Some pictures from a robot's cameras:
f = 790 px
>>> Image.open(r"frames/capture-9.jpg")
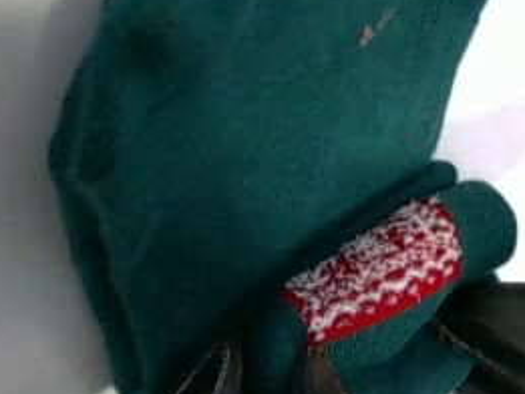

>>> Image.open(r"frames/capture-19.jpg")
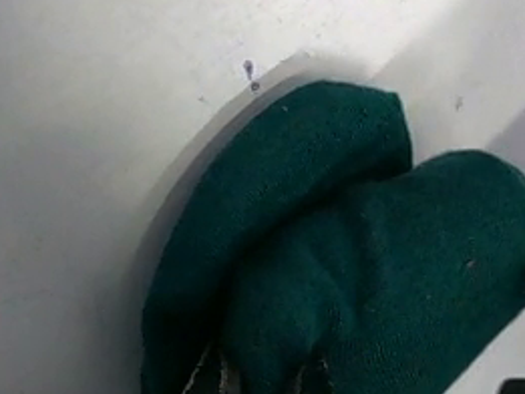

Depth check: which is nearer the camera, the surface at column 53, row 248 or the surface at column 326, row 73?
The surface at column 53, row 248
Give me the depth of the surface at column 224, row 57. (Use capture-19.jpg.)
~14.5 cm
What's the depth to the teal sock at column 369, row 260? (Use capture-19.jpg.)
~14.3 cm
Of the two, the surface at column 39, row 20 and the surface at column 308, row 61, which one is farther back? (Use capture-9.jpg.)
The surface at column 308, row 61
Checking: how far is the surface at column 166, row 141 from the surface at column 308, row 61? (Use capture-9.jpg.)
~2.6 cm
